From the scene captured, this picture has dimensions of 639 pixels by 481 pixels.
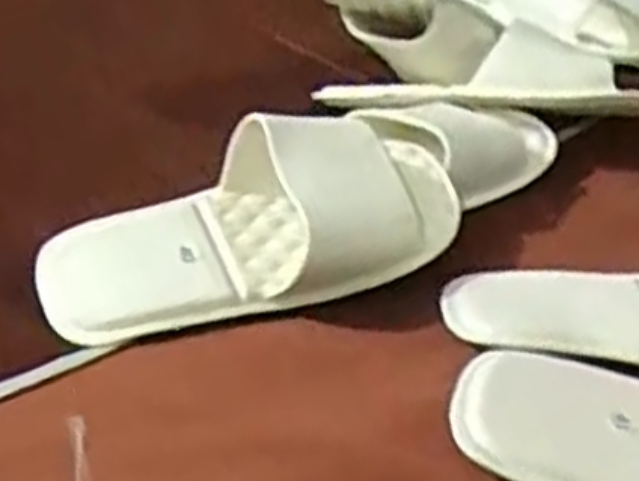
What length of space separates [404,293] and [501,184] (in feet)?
0.420

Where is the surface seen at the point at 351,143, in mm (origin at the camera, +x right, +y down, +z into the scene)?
(17, -52, 590)

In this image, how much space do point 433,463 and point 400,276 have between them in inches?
5.84

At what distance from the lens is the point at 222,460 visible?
17.71 inches

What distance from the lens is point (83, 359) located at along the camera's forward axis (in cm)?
51.2

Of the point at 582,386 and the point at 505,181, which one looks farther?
the point at 505,181

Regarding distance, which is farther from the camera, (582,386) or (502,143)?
(502,143)

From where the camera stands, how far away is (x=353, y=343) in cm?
52.9

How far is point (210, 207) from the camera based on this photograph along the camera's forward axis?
577mm

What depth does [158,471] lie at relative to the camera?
443mm

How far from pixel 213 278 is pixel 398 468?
161 millimetres

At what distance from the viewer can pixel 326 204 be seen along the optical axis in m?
0.570

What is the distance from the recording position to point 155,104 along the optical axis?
99.8cm

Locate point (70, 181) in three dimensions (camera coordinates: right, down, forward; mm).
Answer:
(-228, -53, 971)

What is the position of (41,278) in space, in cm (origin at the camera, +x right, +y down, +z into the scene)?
(-14.2, 1.9, 53.5)

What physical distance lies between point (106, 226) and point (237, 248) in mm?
72

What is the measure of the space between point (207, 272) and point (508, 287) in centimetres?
16.0

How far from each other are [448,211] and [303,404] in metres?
0.163

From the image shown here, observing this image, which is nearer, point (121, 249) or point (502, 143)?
point (121, 249)

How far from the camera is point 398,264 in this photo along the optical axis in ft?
1.877

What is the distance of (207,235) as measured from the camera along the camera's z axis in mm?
564

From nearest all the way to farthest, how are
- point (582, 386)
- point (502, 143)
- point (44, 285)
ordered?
point (582, 386) → point (44, 285) → point (502, 143)

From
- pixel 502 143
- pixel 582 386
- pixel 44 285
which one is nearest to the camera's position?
pixel 582 386
